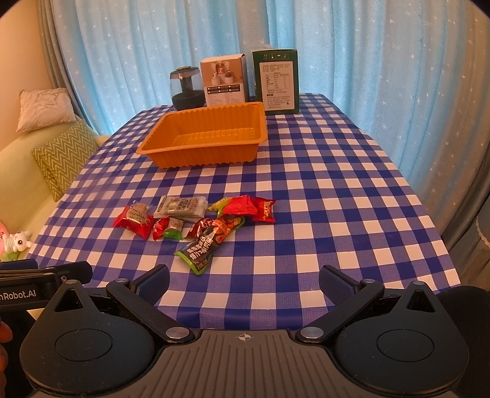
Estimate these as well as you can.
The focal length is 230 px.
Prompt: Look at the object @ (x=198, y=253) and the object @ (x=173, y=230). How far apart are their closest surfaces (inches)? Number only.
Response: 1.4

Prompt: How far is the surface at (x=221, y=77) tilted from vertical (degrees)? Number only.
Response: 2

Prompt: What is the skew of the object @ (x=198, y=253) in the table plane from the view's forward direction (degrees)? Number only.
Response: 46

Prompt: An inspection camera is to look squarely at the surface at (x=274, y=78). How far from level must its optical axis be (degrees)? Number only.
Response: 1

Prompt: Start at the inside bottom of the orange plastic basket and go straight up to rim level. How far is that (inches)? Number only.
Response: 2.5

